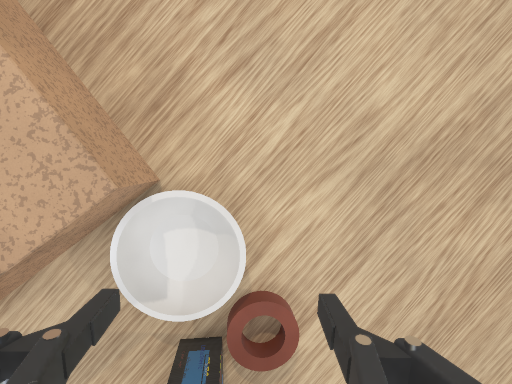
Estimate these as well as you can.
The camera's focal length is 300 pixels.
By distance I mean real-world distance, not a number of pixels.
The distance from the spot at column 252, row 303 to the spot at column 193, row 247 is 2.3 inches.
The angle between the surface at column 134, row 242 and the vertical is 40 degrees.
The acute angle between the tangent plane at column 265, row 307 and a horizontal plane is 1 degree.
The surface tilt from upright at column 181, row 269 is 90 degrees.
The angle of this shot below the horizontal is 83 degrees.
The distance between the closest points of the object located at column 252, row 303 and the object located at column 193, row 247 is 0.6 inches.
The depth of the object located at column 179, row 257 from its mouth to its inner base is 0.9 inches.
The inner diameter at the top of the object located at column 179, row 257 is 3.1 inches.
